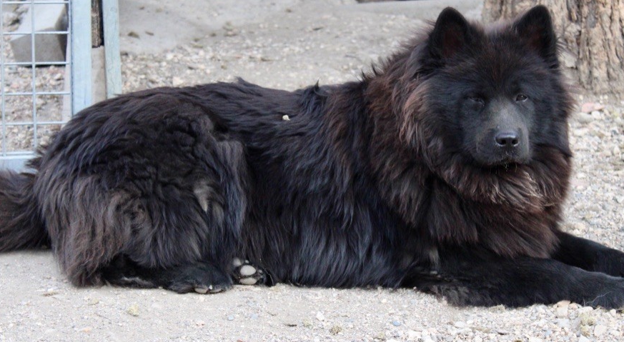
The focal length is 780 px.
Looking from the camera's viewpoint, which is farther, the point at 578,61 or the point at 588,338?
the point at 578,61

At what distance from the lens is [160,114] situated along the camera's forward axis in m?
4.54

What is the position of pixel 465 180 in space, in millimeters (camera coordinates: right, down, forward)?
(846, 55, 4281)

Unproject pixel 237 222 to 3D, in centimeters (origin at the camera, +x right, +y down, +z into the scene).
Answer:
(-43, 30, 455)

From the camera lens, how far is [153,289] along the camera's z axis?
431 centimetres

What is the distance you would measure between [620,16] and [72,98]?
4.64 m

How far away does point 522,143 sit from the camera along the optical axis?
13.3 ft

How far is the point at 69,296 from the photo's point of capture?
4093mm

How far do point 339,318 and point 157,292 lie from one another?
1026 millimetres

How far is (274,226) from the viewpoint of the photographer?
4.64 meters

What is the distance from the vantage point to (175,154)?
176 inches

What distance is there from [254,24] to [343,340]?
553cm

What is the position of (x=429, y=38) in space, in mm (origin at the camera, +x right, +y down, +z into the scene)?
(639, -721, 4237)

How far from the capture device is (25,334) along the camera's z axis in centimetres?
353

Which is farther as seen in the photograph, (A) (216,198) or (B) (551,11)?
(B) (551,11)

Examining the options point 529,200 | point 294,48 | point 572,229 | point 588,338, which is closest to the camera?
point 588,338

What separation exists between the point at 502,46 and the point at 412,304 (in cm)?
148

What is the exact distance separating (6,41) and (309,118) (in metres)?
4.44

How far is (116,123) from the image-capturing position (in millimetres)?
4474

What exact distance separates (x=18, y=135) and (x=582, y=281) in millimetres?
4597

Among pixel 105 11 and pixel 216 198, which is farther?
pixel 105 11

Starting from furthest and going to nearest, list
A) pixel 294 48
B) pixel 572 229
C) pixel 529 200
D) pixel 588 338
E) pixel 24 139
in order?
1. pixel 294 48
2. pixel 24 139
3. pixel 572 229
4. pixel 529 200
5. pixel 588 338

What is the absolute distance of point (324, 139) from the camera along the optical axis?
4.58 meters
